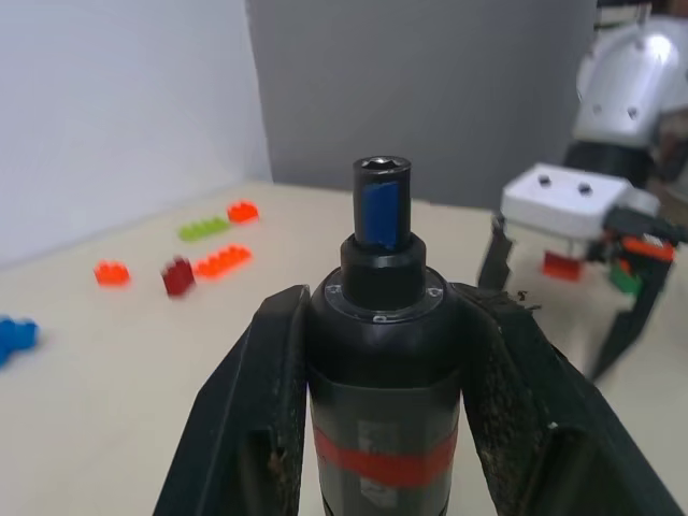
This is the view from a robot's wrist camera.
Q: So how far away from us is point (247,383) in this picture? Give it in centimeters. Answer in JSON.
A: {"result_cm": 6.5}
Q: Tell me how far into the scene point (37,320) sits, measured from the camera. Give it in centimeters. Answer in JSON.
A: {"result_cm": 40.4}
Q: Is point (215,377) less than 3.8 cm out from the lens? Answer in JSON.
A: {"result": false}
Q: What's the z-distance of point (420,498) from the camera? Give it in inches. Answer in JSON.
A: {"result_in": 3.5}
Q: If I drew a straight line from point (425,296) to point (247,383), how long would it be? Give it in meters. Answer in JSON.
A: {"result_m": 0.037}
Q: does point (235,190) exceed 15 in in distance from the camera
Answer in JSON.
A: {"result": true}
